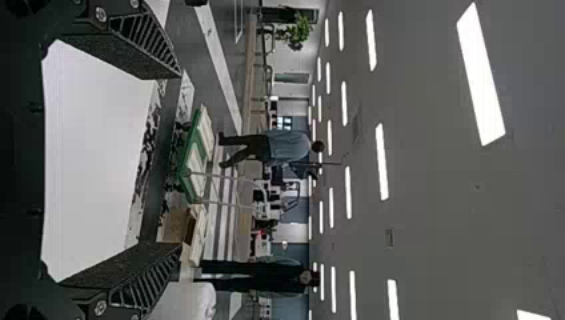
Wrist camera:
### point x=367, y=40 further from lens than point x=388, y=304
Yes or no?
Yes

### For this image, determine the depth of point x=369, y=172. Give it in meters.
Roughly 5.54 m

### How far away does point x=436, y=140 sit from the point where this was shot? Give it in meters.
Roughly 3.15 m

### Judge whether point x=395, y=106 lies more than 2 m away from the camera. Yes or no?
Yes

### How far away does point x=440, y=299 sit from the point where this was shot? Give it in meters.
Roughly 2.91 m

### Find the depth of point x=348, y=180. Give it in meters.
Roughly 7.16 m

